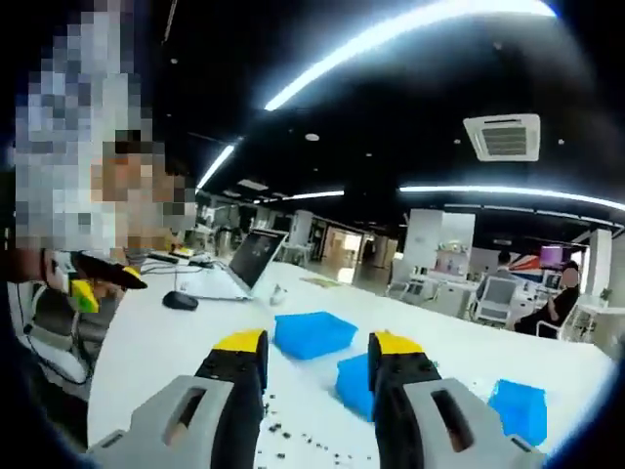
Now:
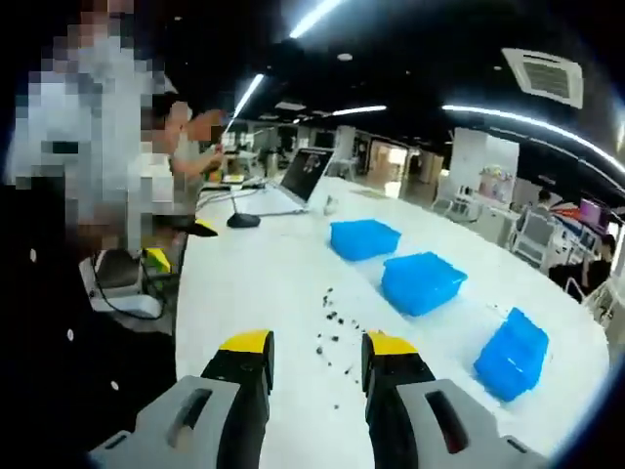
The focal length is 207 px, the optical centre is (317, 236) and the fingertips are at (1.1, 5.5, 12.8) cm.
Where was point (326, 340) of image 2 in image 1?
[270, 457]
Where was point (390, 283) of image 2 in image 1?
[345, 388]
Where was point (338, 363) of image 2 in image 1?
out of view
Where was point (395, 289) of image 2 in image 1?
[352, 393]
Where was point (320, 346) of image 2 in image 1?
[263, 465]
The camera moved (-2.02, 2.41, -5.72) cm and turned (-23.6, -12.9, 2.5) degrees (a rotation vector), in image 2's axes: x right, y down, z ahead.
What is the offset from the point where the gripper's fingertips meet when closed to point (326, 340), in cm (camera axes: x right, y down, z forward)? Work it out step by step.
Match in image 1: (270, 457)
Lens distortion: too large to triangulate
Depth by eye ≈ 25.8 cm
Right of the camera ≈ 1.2 cm
Down from the camera ≈ 14.4 cm
From the fingertips = (right, down, depth) - fingertips = (1.2, 14.4, 25.8) - (1.1, 5.5, 12.8) = (0.1, 8.9, 13.0) cm
If I closed now, would that point be between the fingertips? no
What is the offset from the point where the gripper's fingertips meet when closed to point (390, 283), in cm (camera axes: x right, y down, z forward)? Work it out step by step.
Match in image 1: (345, 388)
Lens distortion: too large to triangulate
Depth by eye ≈ 35.9 cm
Right of the camera ≈ 13.4 cm
Down from the camera ≈ 8.8 cm
From the fingertips = (right, down, depth) - fingertips = (13.4, 8.8, 35.9) - (1.1, 5.5, 12.8) = (12.3, 3.3, 23.1) cm
If I closed now, would that point be between the fingertips? no
